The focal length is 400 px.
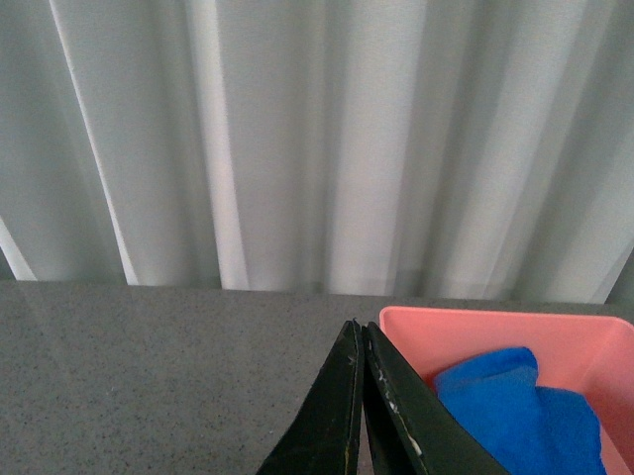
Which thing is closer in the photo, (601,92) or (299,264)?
(601,92)

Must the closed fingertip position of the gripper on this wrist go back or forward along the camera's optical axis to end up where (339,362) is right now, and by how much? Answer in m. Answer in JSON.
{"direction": "back", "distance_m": 0.019}

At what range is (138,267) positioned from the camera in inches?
21.85

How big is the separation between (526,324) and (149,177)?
461 millimetres

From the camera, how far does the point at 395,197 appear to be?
0.488 m

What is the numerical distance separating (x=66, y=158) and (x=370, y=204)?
391 mm

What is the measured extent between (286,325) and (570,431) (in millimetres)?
319

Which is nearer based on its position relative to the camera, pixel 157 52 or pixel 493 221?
pixel 157 52

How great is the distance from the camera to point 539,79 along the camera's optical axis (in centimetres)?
39.5

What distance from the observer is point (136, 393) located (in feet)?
1.364

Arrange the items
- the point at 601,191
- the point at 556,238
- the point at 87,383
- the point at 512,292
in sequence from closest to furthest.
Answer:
the point at 87,383
the point at 601,191
the point at 556,238
the point at 512,292

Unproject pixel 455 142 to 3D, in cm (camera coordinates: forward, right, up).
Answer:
(47.2, 16.5, 11.9)

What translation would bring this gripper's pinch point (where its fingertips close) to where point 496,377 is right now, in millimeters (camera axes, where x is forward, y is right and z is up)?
(246, 151, -97)

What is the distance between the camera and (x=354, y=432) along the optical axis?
0.064 m

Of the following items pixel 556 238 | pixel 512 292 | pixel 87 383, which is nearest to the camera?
pixel 87 383

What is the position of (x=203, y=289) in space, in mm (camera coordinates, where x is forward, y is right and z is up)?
(574, -165, -69)

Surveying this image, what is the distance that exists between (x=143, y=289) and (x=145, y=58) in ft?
1.018

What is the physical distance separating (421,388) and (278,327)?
45.0 centimetres

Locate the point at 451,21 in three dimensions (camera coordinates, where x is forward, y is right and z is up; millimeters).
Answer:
(396, 135, 224)

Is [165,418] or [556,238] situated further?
[556,238]

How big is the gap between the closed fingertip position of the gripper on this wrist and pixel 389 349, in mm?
17

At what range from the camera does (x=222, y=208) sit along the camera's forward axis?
1.643 feet

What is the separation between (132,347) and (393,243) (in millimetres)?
353

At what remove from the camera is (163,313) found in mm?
526

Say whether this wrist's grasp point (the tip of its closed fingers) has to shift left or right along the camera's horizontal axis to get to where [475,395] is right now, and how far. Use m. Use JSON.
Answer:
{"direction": "right", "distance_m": 0.128}

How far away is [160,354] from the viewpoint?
464 millimetres

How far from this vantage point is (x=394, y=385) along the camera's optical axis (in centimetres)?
7.5
